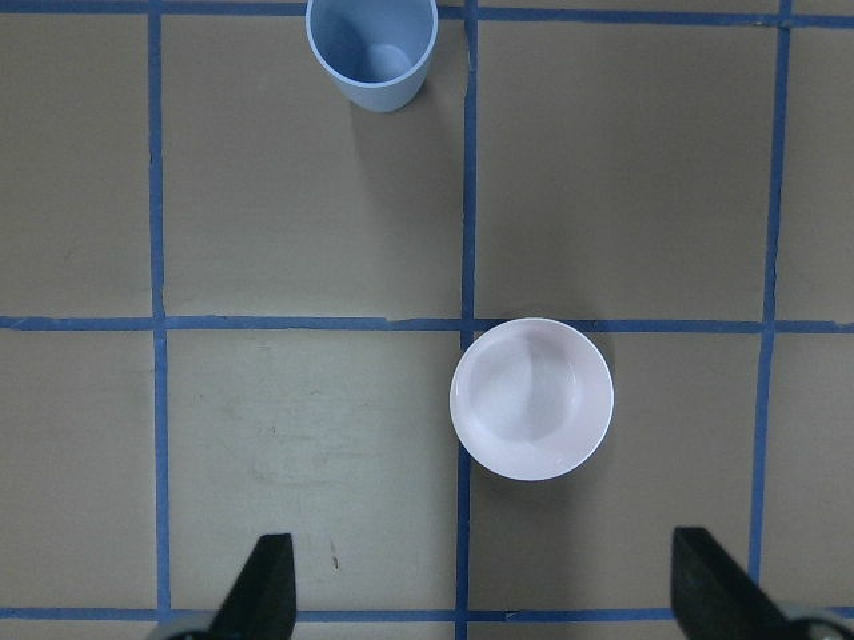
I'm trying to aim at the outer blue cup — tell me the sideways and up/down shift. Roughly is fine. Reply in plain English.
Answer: Before approaching the outer blue cup, the arm must first move 0.05 m left and 0.23 m up.
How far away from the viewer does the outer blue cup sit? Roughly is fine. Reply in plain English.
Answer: The z-distance from the camera to the outer blue cup is 0.47 m.
